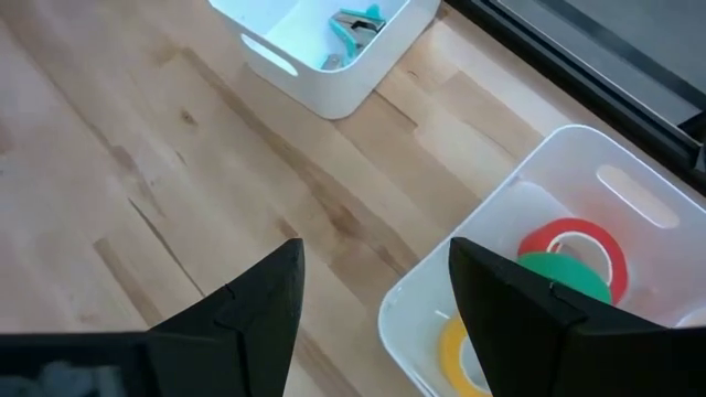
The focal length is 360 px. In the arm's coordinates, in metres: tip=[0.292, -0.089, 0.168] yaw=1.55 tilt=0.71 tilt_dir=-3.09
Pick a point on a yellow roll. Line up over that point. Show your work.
Yellow roll: pixel (458, 353)
Spot straight below the gripper: (380, 301)
Error right in the picture ≈ 0.052 m
Error up in the picture ≈ -0.036 m
Picture right, in the arm's axes = (cos(yaw), sin(yaw)) = (cos(1.55), sin(1.55)) = (0.021, 1.000)
Picture up, in the arm's axes = (-sin(yaw), cos(yaw)) = (-1.000, 0.021)
Move = error right · picture right + error up · picture up = 0.052 · (0.021, 1.000) + (-0.036) · (-1.000, 0.021) = (0.037, 0.051) m
Target = tip + move = (0.292, -0.089) + (0.037, 0.051) = (0.329, -0.038) m
Distance to move = √(0.037² + 0.051²) = 0.063 m
Lined up before the move (within 0.02 m)? 0.063 ≥ 0.02, so no
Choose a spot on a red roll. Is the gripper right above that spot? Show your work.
Red roll: pixel (579, 238)
Spot straight below the gripper: (380, 301)
Error right in the picture ≈ 0.133 m
Error up in the picture ≈ 0.037 m
Picture right, in the arm's axes = (cos(yaw), sin(yaw)) = (cos(1.55), sin(1.55)) = (0.021, 1.000)
Picture up, in the arm's axes = (-sin(yaw), cos(yaw)) = (-1.000, 0.021)
Move = error right · picture right + error up · picture up = 0.133 · (0.021, 1.000) + 0.037 · (-1.000, 0.021) = (-0.034, 0.134) m
Target = tip + move = (0.292, -0.089) + (-0.034, 0.134) = (0.258, 0.045) m
Distance to move = √((-0.034)² + 0.134²) = 0.138 m
Lined up (within 0.02 m)? 0.138 ≥ 0.02, so no
